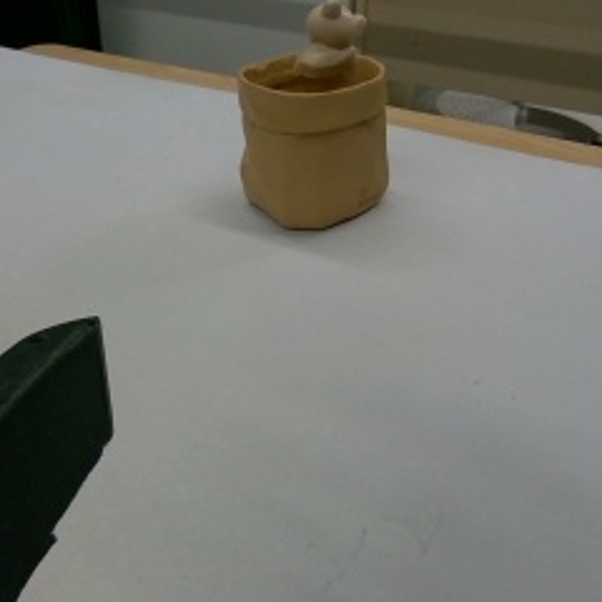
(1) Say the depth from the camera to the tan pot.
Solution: Estimated at 0.267m.
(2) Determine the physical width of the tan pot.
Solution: Approximately 0.073m.
